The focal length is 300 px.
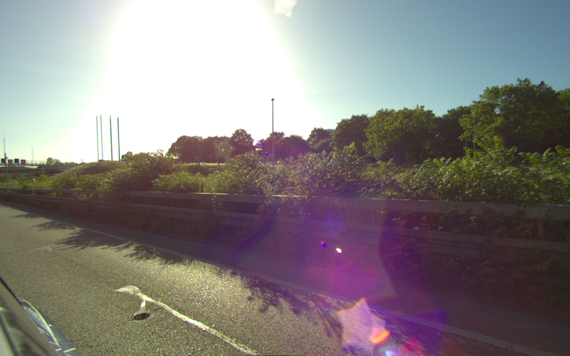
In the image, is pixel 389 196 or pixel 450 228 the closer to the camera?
pixel 450 228

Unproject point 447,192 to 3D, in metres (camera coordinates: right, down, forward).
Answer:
(2.50, 0.23, 4.43)

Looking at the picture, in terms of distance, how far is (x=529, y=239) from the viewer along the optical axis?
3546mm

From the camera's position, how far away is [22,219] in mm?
12547

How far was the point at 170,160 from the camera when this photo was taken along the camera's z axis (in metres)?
12.8

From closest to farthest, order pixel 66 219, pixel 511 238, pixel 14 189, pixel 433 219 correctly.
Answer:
pixel 511 238 → pixel 433 219 → pixel 66 219 → pixel 14 189

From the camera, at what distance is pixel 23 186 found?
26109 mm

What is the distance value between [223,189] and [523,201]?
6526mm

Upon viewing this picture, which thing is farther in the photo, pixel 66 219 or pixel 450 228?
pixel 66 219

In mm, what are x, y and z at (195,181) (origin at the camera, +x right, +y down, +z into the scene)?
(-2757, 145, 9564)

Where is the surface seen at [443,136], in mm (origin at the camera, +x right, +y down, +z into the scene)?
(42830, -10332, 77777)

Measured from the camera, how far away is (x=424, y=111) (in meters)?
46.9

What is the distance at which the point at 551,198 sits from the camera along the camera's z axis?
3704mm

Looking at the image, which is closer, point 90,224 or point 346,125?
point 90,224

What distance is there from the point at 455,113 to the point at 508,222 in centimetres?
8631

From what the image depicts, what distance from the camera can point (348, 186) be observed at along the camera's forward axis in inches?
226

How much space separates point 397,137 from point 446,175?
1909 inches

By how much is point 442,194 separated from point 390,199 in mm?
747

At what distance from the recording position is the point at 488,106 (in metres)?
48.1

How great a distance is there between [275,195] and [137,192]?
6.29m

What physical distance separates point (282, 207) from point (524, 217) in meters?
4.15

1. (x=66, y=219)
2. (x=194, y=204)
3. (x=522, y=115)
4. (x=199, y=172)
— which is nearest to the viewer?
(x=194, y=204)

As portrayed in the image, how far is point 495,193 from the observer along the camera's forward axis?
14.3 ft
